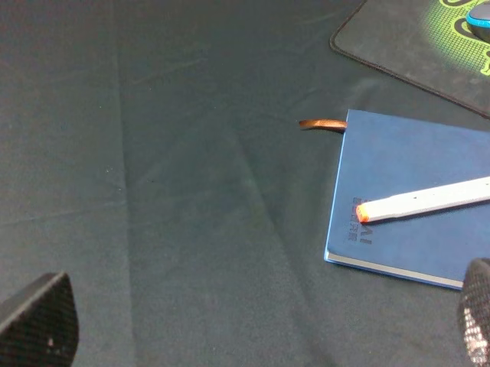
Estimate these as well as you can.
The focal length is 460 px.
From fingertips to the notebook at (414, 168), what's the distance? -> 311 mm
